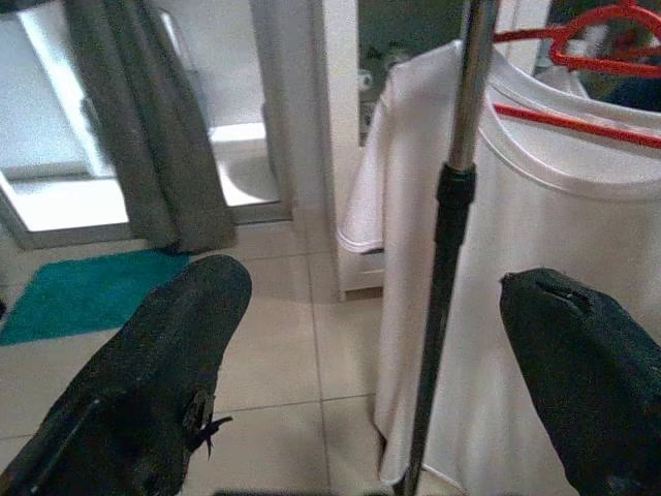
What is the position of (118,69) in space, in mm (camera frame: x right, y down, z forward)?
(-490, -413, 960)

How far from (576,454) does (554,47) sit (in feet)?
1.097

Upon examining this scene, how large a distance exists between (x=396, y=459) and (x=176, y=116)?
3.014 feet

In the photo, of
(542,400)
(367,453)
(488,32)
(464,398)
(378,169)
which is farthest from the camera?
(367,453)

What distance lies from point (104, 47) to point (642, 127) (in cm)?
103.2

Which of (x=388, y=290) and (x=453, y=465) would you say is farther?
(x=453, y=465)

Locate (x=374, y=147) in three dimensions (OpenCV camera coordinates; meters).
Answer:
(0.047, -0.112, 0.461)

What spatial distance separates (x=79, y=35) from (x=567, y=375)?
114.8cm

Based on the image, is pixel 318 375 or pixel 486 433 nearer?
pixel 486 433

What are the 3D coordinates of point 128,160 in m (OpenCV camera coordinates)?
(-0.521, -0.228, 1.075)

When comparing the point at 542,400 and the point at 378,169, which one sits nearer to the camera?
the point at 542,400

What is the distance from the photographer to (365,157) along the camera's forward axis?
0.475 metres

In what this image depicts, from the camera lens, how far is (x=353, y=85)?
0.850 m

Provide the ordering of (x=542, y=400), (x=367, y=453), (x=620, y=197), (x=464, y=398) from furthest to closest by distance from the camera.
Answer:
(x=367, y=453)
(x=464, y=398)
(x=620, y=197)
(x=542, y=400)

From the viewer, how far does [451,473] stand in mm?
751

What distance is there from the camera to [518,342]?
93 millimetres

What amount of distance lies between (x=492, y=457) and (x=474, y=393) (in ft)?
0.438

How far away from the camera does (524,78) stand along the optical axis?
1.131 ft

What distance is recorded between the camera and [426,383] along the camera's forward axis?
0.517m

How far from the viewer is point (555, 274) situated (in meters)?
0.089

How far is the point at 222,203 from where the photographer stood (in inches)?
48.61

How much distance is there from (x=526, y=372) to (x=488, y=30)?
9.79 inches

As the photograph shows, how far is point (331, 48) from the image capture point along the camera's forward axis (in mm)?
805
